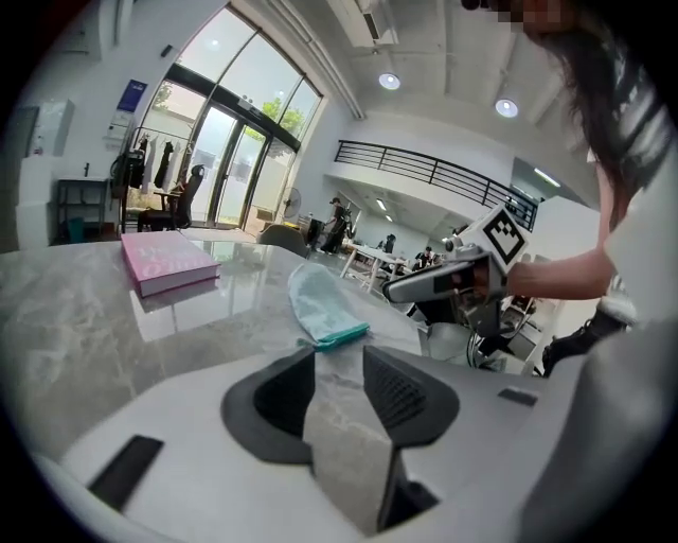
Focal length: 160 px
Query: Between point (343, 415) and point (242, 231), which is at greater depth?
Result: Point (242, 231).
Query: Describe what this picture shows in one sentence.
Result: A fisheye view over a gripper's black jaws shows a glossy grey marble-look table with a pink book and a pale blue-green soft item on it, while a person at the right holds another gripper device in a bright, high-ceilinged room.
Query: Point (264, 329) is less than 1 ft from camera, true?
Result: Yes.
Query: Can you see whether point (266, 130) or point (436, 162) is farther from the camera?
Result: Point (436, 162).
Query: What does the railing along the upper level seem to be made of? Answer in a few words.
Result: Black metal
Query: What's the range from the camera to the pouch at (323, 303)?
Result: 1.0 ft.
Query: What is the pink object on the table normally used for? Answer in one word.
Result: Reading
